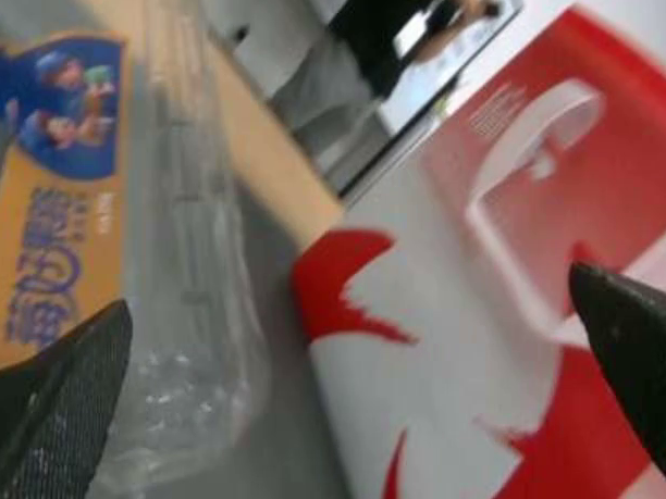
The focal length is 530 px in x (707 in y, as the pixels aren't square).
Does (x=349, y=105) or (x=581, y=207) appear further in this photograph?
(x=349, y=105)

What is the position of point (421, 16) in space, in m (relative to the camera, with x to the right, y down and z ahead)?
(0.352, -0.703, 2.164)

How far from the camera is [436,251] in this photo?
15.20 inches

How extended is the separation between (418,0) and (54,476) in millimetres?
2188

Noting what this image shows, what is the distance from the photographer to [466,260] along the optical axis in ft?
1.210

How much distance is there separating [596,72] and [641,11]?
10.975 ft

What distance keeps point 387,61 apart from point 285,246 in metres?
1.796

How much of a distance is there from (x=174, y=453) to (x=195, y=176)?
0.206m

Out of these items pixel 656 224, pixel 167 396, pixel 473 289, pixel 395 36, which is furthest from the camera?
pixel 395 36

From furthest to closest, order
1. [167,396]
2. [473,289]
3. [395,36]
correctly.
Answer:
[395,36] → [473,289] → [167,396]

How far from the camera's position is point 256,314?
1.220 feet

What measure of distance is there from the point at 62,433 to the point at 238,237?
0.333 m

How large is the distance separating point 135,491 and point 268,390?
0.139 m

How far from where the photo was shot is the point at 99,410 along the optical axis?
0.100 m

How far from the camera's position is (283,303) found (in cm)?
43.0

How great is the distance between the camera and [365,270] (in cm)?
41.8

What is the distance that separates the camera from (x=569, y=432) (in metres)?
0.300

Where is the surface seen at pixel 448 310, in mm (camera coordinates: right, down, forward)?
(77, 32, 364)

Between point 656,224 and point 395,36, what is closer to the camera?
point 656,224

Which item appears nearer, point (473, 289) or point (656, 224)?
point (656, 224)

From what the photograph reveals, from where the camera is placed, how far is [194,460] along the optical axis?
23.7 centimetres

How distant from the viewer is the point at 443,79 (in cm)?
326.5

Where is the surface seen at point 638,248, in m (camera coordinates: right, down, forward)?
(0.171, 0.000, 0.307)
